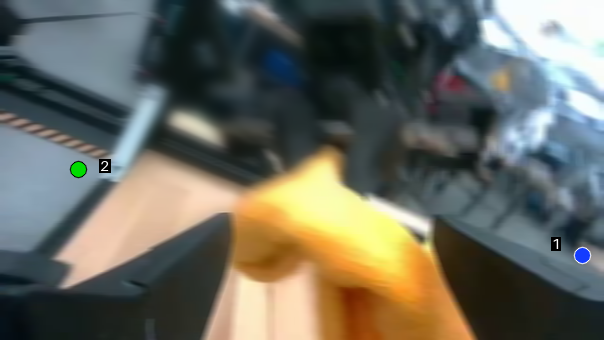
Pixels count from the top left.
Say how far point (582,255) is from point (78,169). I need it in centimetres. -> Around 592.1 centimetres
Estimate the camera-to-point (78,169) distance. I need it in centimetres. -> Around 39.3 centimetres
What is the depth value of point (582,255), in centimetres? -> Around 432.4 centimetres
